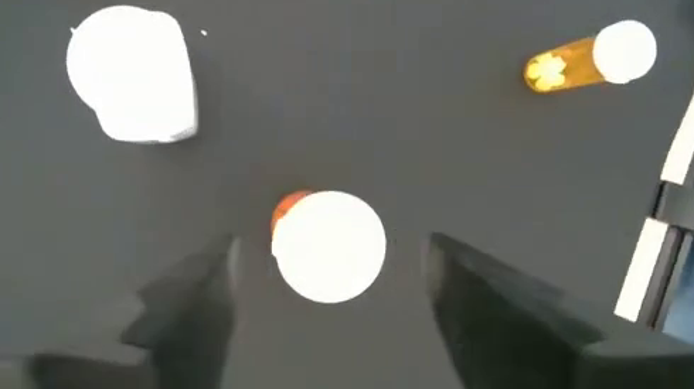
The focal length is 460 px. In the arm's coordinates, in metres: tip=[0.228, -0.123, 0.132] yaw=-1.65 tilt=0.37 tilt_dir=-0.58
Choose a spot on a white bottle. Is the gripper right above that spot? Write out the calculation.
White bottle: pixel (132, 74)
Where the gripper would land: (278, 215)
Offset right in the picture ≈ -0.052 m
Offset up in the picture ≈ 0.051 m
Picture right, in the arm's axes = (cos(yaw), sin(yaw)) = (cos(-1.65), sin(-1.65)) = (-0.079, -0.997)
Picture up, in the arm's axes = (-sin(yaw), cos(yaw)) = (0.997, -0.079)
Move = offset right × picture right + offset up × picture up = -0.052 × (-0.079, -0.997) + 0.051 × (0.997, -0.079) = (0.055, 0.048) m
New position = tip + move = (0.228, -0.123) + (0.055, 0.048) = (0.283, -0.075) m
Length of the move = √(0.055² + 0.048²) = 0.073 m
Lined up (within 0.02 m)? 0.073 ≥ 0.02, so no
